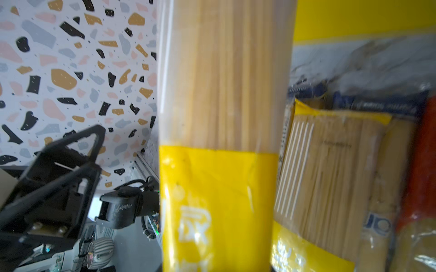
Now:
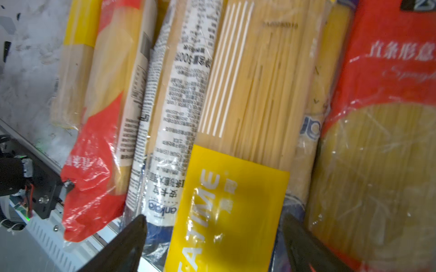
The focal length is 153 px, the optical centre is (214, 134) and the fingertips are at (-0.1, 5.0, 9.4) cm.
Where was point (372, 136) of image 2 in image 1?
out of view
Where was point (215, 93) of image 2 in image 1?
[286, 184]
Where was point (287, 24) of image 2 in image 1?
[342, 144]
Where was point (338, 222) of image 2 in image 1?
out of view
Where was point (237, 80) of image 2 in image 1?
[303, 179]
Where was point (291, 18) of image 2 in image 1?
[345, 140]
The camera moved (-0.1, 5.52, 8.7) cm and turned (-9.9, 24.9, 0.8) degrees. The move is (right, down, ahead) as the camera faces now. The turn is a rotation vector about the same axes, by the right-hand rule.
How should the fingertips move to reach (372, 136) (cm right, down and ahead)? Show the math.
Match in image 1: out of view, so can't triangulate
Estimated depth ≈ 11.8 cm
Right of the camera = (x - centre x) · depth / focal length = (372 - 214) · 11.8 / 153 = 12.2 cm
Down from the camera = (y - centre y) · depth / focal length = (136 - 134) · 11.8 / 153 = 0.2 cm
Offset = (right, down, depth) - fingertips = (12.2, 0.2, 11.8) - (-0.1, 5.0, 9.4) = (12.3, -4.8, 2.4) cm
Is that point where the fingertips would close? no
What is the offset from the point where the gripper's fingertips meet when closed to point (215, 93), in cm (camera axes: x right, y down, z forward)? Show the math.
Match in image 1: (286, 184)
Lens distortion: small, but non-square pixels can throw off triangulation
Estimated depth ≈ 12.7 cm
Right of the camera = (x - centre x) · depth / focal length = (215 - 214) · 12.7 / 153 = 0.1 cm
Down from the camera = (y - centre y) · depth / focal length = (93 - 134) · 12.7 / 153 = -3.4 cm
Offset = (right, down, depth) - fingertips = (0.1, -3.4, 12.7) - (-0.1, 5.0, 9.4) = (0.2, -8.4, 3.3) cm
Is that point where the fingertips would close? no
